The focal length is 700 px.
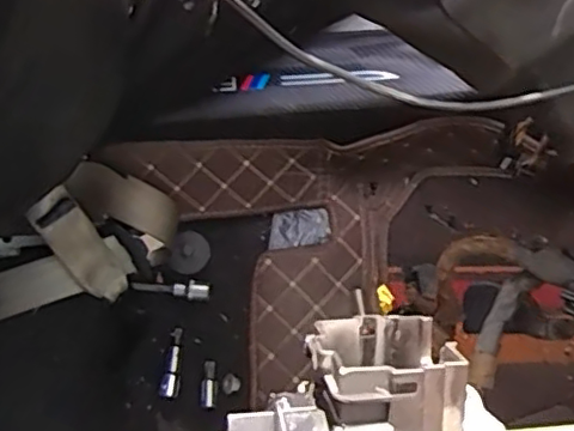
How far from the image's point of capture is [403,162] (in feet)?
2.589

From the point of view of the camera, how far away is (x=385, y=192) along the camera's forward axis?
31.33 inches

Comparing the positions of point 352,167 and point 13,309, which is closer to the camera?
point 13,309

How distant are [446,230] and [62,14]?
1.666ft

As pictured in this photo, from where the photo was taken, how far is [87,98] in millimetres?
422

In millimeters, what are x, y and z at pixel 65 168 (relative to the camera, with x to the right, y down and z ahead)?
(-140, -30, 445)

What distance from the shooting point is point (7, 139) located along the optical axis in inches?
15.11

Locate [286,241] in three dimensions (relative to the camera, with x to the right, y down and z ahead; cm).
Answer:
(-0.1, 2.9, 78.2)

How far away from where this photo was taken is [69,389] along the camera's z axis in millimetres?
723

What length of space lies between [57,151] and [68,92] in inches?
1.66

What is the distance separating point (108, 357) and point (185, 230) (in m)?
0.156

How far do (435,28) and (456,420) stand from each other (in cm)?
18.1

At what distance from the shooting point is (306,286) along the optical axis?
0.757 m

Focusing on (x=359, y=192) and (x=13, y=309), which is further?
(x=359, y=192)

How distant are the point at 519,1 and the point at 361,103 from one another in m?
0.404

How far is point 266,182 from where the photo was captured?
0.769 m

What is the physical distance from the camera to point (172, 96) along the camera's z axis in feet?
2.326

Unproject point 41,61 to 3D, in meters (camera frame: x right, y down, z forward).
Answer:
(-0.129, -0.081, 0.372)

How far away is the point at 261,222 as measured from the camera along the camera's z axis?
0.785 meters

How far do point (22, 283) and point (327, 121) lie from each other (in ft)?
1.147
